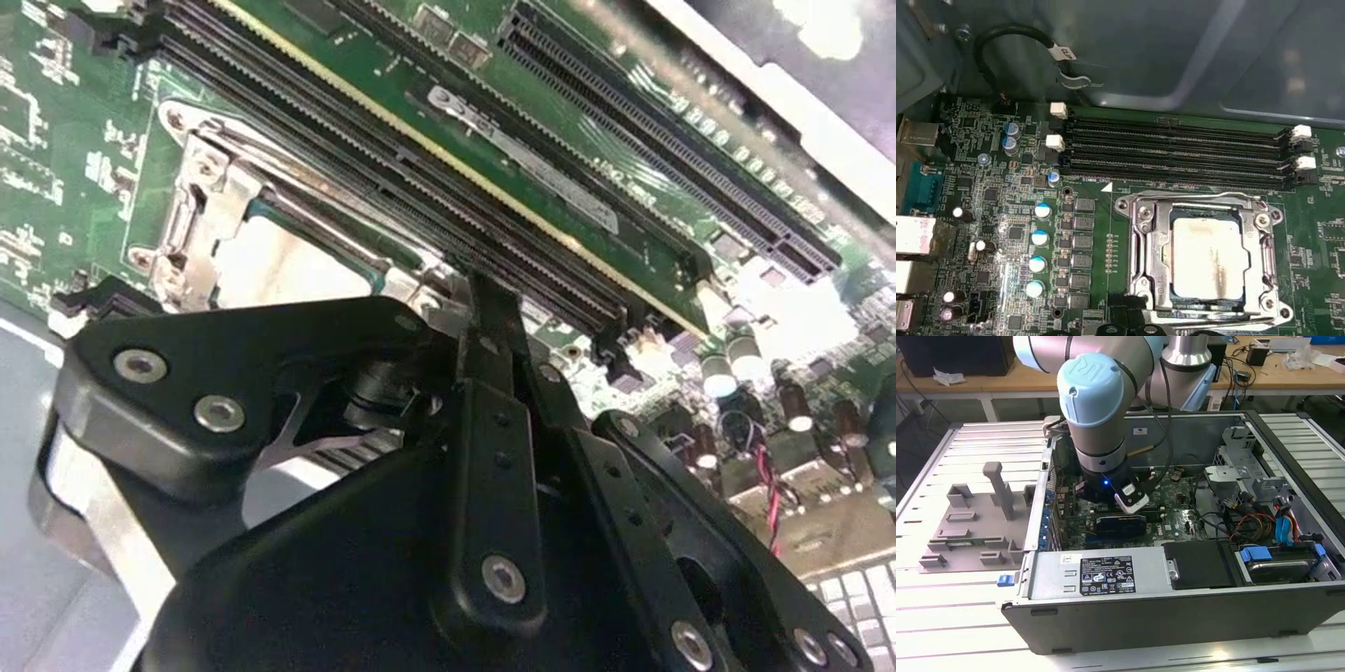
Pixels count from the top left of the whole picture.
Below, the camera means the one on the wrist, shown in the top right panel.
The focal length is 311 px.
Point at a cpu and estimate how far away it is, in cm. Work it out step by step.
Location: (1208, 259)
Edge pixels: (1210, 218), (1210, 299)
Span in the image = 299 - 218 = 81 px
Actual span: about 4.5 cm
Distance from the camera = focal length * actual span / span in the image = 311 * 4.5 / 81 = 17.3 cm
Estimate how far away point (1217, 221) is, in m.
0.176
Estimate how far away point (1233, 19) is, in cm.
13.1
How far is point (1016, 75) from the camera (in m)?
0.172
